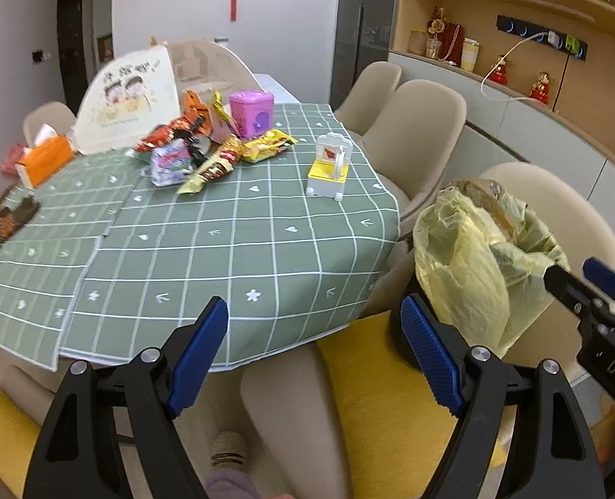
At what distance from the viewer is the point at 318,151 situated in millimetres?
406

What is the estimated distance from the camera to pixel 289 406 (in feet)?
1.554

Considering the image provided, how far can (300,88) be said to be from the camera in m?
1.989

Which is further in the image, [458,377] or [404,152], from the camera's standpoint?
[404,152]

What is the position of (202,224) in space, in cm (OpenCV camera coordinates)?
(-13.8, -3.1, 33.7)

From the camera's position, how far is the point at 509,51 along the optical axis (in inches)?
27.59

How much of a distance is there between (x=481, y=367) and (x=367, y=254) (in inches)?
10.84

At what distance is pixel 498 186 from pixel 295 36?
2082 millimetres

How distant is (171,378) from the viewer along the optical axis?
2.69 inches

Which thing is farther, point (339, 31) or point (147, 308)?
point (339, 31)

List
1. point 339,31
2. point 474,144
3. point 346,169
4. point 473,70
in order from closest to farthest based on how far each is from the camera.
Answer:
1. point 346,169
2. point 474,144
3. point 473,70
4. point 339,31

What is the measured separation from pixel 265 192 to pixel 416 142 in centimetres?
75.7

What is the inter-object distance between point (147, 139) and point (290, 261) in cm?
35.1

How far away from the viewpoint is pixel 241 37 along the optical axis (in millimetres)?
1547

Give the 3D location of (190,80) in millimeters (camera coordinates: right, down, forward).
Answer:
(-411, -578, 747)

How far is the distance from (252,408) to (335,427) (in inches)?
6.70

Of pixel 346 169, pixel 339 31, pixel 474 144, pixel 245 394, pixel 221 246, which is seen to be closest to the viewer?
pixel 221 246

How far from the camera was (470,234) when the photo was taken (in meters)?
0.247

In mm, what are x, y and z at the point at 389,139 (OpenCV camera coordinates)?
(335, -448, 1017)

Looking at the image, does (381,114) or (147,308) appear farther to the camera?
(381,114)

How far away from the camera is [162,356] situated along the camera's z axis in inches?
2.90

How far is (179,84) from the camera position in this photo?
73.2 cm

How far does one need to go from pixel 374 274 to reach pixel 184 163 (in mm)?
333
